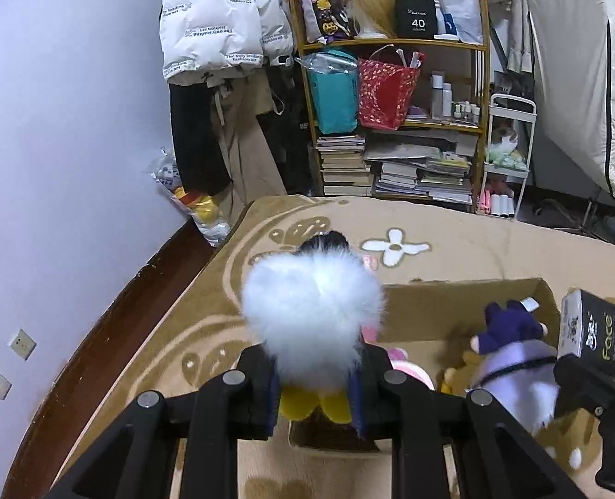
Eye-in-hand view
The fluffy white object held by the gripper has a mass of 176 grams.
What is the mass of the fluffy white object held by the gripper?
The fluffy white object has a mass of 176 grams.
Which of the white cart @ 507,152 or the tan patterned rug @ 456,245 is the shorter distance from the camera?
The tan patterned rug.
does the fluffy white plush toy @ 313,314 sit further than 110 mm away from the lens
No.
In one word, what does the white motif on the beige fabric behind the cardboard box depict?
Flower
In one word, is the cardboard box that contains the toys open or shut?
Open
How far off is the open cardboard box @ 433,314 from whoever took this picture?
Approximately 267 mm.
What's the length of the vector from the shelf @ 441,124 to the white puffer jacket @ 221,14?
Approximately 835 mm.
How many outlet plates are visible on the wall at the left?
Two outlet plates
